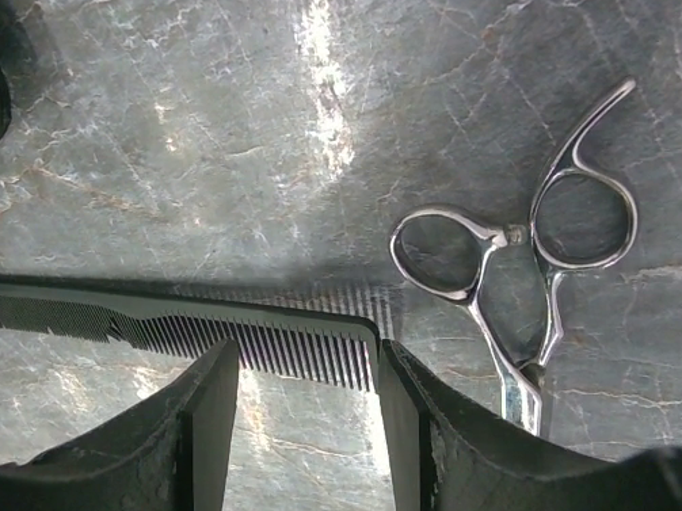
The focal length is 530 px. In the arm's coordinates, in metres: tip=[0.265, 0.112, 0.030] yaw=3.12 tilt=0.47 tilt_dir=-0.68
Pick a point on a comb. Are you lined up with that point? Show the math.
Comb: pixel (319, 346)
Spot straight below the gripper: (328, 318)
Gap right in the image ≈ -0.003 m
Gap up in the image ≈ -0.012 m
Image right, in the arm's axes = (cos(yaw), sin(yaw)) = (cos(3.12), sin(3.12)) = (-1.000, 0.022)
Image up, in the arm's axes = (-sin(yaw), cos(yaw)) = (-0.022, -1.000)
Move = gap right × image right + gap up × image up = -0.003 × (-1.000, 0.022) + (-0.012) × (-0.022, -1.000) = (0.003, 0.012) m
New position = tip + move = (0.265, 0.112) + (0.003, 0.012) = (0.268, 0.124) m
Length of the move = √(0.003² + 0.012²) = 0.012 m
Lined up (within 0.02 m)? 0.012 < 0.02, so yes
